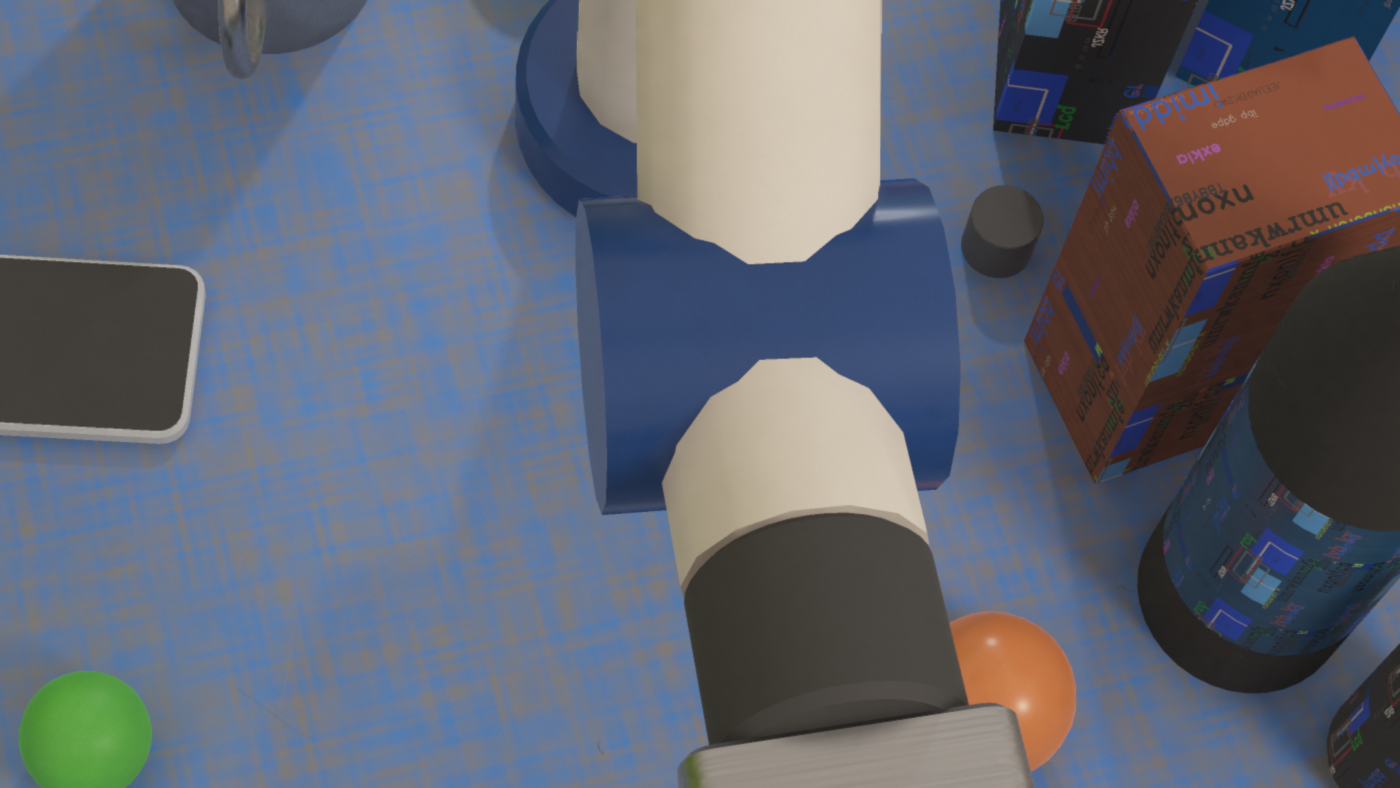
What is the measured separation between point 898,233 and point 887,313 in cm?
2.2

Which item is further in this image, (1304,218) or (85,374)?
(85,374)

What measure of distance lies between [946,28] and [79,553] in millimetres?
393

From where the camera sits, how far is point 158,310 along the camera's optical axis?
0.93m

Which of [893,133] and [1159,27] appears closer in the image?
[1159,27]

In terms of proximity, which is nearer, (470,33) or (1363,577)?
(1363,577)

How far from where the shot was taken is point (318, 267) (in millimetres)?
948

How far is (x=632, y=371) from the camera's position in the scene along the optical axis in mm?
629

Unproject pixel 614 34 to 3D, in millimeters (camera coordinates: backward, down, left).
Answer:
(-887, -125, 30)

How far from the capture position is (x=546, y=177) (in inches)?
37.58

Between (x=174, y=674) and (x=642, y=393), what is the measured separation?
312 mm

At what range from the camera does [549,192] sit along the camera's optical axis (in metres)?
0.96

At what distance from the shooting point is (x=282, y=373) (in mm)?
928

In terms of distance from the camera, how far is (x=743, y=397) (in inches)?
24.78

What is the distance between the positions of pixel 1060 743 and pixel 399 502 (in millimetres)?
247

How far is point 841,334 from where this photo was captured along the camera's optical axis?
2.084ft

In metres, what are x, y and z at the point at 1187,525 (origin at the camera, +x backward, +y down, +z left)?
(-0.850, 0.044, -0.162)
